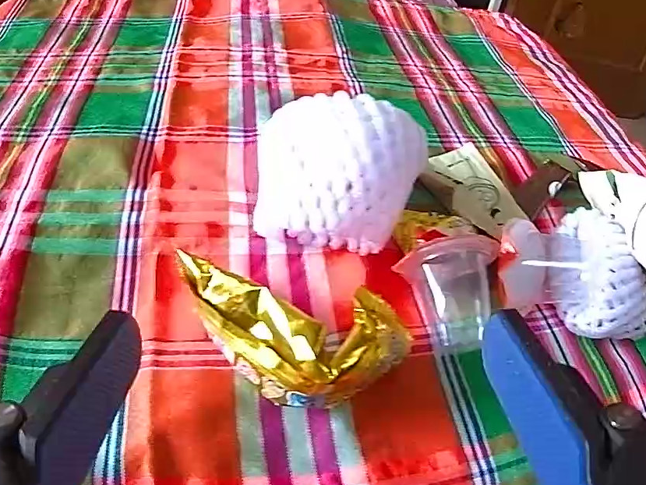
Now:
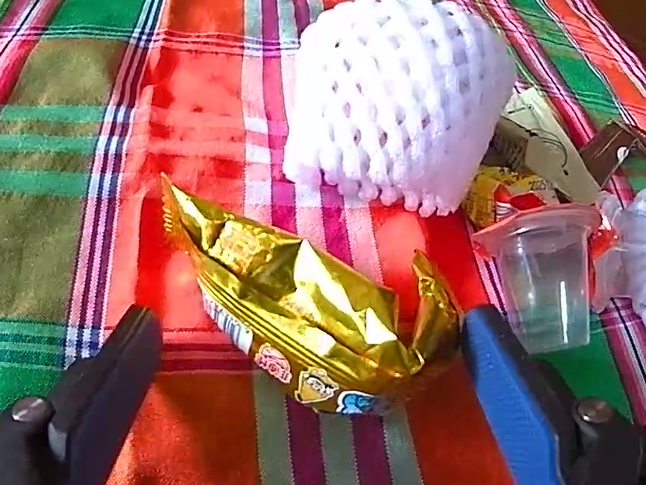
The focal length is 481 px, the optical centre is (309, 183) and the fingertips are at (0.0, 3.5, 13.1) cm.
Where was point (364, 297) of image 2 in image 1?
[299, 328]
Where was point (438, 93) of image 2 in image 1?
[356, 165]
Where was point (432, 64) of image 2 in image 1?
[350, 145]
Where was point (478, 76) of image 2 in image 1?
[388, 148]
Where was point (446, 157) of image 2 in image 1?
[368, 211]
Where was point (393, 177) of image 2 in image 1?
[328, 229]
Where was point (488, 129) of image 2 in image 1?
[405, 186]
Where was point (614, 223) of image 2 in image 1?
[521, 246]
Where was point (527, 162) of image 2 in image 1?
[454, 206]
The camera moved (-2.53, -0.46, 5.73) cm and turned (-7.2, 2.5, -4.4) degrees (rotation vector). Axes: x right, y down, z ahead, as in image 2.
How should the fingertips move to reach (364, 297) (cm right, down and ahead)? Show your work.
Same point in image 1: (299, 328)
Lens distortion: small
Corrected for the turn = (299, 328) rotated by (7.2, -2.5, 4.4) degrees = (270, 263)
Shift in x = 270 - 364 = -94 px
Pixels from centre = 270 - 309 = -39 px
Depth = (focal length * move right - pixels from centre * move ahead) / shift = (481 * (-2.53) - (-39) * 5.73) / (-94) = (-1216.93 - (-223.47)) / (-94) = -993.46 / (-94) = 10.6 cm
Right of the camera = (x - centre x) * depth / focal length = (364 - 309) * 10.6 / 481 = 1.2 cm
Down from the camera = (y - centre y) * depth / focal length = (297 - 183) * 10.6 / 481 = 2.5 cm
From the fingertips = (right, down, depth) - fingertips = (1.2, 2.5, 10.6) - (0.0, 3.5, 13.1) = (1.2, -1.0, -2.5) cm
Between the fingers? maybe
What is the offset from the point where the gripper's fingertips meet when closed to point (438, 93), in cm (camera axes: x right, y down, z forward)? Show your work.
Same point in image 1: (356, 165)
Lens distortion: small
Corrected for the turn = (356, 165) rotated by (7.2, -2.5, 4.4) degrees = (339, 107)
Shift in x = 339 - 438 = -99 px
Pixels from centre = 339 - 309 = 30 px
Depth = (focal length * move right - pixels from centre * move ahead) / shift = (481 * (-2.53) - 30 * 5.73) / (-99) = (-1216.93 - 171.9) / (-99) = -1388.83 / (-99) = 14.0 cm
Right of the camera ~ 3.9 cm
Down from the camera ~ -2.7 cm
From the fingertips = (right, down, depth) - fingertips = (3.9, -2.7, 14.0) - (0.0, 3.5, 13.1) = (3.9, -6.2, 0.9) cm
Between the fingers? no
